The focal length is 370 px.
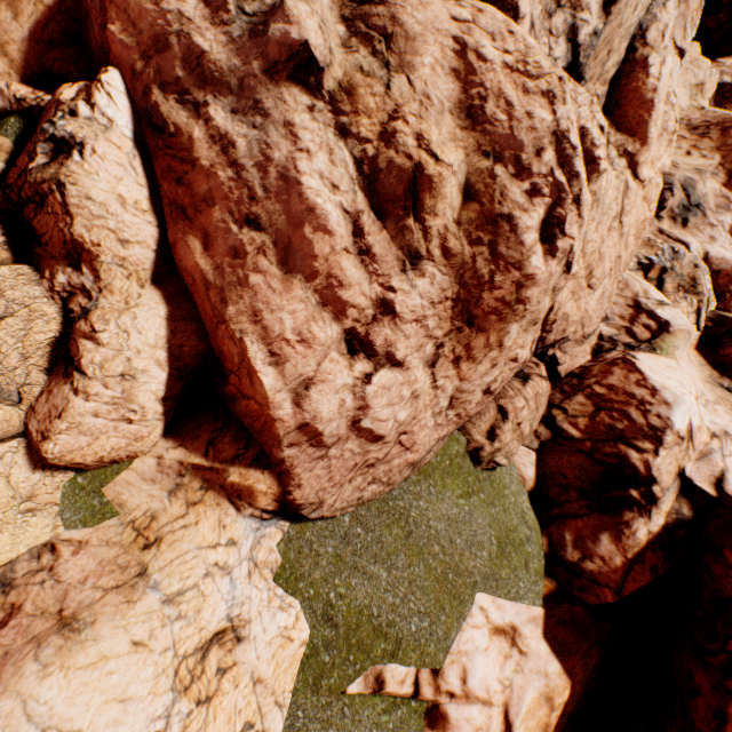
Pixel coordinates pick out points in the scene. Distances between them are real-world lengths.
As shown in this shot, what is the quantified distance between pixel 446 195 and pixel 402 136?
95 cm

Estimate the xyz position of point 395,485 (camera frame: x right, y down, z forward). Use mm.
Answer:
(516, 2115, 6477)

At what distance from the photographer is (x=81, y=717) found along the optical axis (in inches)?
144

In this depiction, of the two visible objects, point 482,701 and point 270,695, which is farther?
point 482,701

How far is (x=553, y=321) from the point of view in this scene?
26.9ft

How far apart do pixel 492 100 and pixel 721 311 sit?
42.5 feet

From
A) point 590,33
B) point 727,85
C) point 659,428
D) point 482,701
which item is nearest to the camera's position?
point 482,701

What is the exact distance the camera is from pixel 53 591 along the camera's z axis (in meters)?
4.57

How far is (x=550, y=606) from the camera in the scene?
7066mm

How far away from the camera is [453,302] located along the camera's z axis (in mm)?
5285

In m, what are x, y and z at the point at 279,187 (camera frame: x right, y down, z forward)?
(-1.14, -2.37, 4.84)

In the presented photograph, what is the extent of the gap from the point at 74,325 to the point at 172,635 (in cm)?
425

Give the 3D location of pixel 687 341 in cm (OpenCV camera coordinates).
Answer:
(926, -71, 1052)

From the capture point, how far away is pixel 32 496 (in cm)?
506

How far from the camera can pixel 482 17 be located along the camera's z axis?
514 centimetres

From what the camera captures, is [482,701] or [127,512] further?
[482,701]

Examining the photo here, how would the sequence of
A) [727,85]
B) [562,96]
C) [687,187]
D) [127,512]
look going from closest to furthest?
[562,96] → [127,512] → [687,187] → [727,85]

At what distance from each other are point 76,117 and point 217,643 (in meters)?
7.46

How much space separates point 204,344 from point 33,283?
2.38 m

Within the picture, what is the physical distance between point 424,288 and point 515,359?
2235mm

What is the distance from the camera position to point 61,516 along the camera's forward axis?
5.21 metres

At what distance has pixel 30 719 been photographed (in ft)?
11.5

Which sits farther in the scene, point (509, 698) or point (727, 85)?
point (727, 85)
